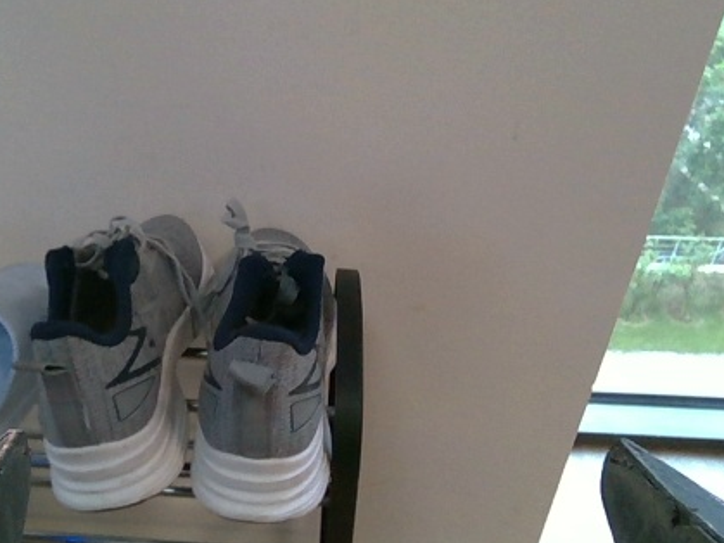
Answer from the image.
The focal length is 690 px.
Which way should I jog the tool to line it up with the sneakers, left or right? Left.
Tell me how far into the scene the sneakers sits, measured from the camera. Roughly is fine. 0.39 m.
